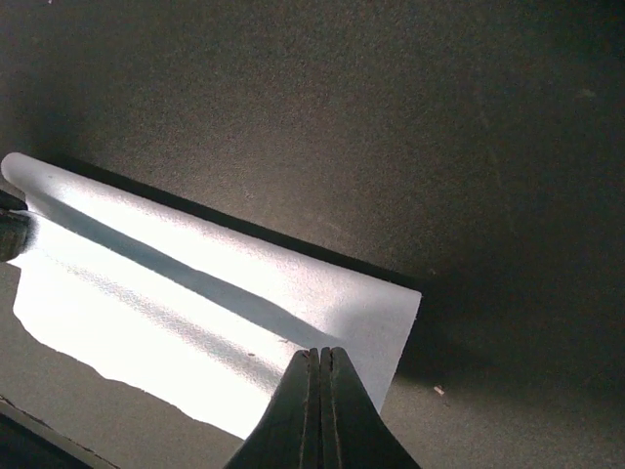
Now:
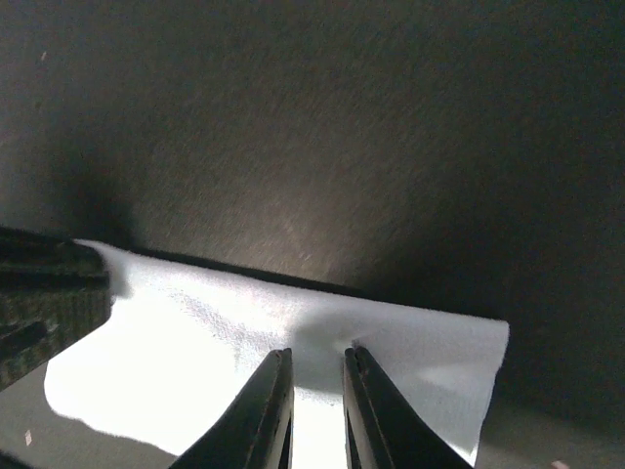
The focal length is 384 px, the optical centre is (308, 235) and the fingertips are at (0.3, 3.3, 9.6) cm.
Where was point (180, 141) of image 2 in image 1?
[157, 87]
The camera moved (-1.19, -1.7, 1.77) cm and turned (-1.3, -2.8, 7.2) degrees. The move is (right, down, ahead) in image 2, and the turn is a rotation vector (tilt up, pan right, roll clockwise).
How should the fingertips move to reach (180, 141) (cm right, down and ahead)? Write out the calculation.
Match in image 1: (157, 87)
Lens distortion: small
With the camera's turn undone = (157, 87) rotated by (1.3, 2.8, -7.2) degrees = (160, 99)
Parallax in y = 99 − 141 = -42 px
Pixels from centre = 99 − 235 = -136 px
Depth = (focal length × move down − pixels from centre × move ahead) / parallax = (384 × (-1.7) − (-136) × 1.77) / (-42) = (-652.8 − (-240.72)) / (-42) = -412.08 / (-42) = 9.8 cm
Right of the camera = (x − centre x) × depth / focal length = (180 − 308) × 9.8 / 384 = -3.3 cm
Down from the camera = (y − centre y) × depth / focal length = (141 − 235) × 9.8 / 384 = -2.4 cm
From the fingertips = (right, down, depth) − fingertips = (-3.3, -2.4, 9.8) − (0.3, 3.3, 9.6) = (-3.6, -5.7, 0.2) cm
Between the fingers? no
